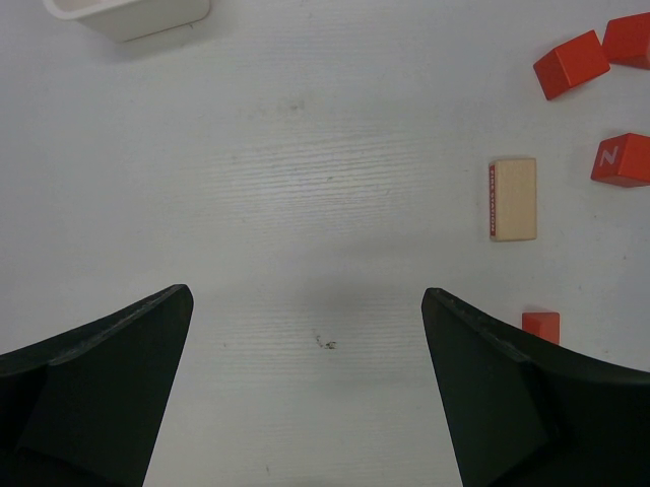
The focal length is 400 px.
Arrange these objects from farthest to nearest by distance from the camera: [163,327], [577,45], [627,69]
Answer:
[627,69], [577,45], [163,327]

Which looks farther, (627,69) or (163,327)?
(627,69)

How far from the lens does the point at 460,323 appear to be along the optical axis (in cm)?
11.3

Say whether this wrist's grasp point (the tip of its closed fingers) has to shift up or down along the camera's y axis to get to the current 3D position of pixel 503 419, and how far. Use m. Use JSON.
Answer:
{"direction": "down", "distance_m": 0.021}

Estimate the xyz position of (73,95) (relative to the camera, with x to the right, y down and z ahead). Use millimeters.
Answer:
(-198, -123, 314)

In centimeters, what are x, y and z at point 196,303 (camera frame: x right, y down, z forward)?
(-10.0, 4.3, 31.9)

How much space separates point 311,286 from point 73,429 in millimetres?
237

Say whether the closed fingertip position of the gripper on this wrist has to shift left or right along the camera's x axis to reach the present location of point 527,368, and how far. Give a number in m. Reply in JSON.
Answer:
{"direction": "right", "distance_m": 0.046}

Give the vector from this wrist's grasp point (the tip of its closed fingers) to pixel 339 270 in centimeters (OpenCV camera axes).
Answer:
(2.0, -0.1, 16.1)

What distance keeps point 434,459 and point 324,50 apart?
1.092ft

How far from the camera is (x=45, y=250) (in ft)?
1.062

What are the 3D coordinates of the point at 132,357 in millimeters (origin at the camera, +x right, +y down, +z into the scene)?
(-50, 28, 104)

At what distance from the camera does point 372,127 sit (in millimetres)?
302

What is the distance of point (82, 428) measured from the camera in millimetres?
82

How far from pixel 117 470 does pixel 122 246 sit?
25.5 cm

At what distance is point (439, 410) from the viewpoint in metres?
0.313

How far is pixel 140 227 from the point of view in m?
0.318

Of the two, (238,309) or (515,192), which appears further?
(238,309)

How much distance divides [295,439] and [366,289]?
136mm

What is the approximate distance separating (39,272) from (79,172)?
0.295 ft

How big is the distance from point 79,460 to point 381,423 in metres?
0.272

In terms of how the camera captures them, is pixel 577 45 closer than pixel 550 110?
Yes

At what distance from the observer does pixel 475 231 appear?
0.303 metres

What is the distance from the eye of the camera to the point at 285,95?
0.304 m

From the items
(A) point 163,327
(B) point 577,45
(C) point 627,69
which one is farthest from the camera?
(C) point 627,69

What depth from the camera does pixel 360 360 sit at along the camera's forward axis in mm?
314

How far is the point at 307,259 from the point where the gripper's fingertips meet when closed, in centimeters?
16.2
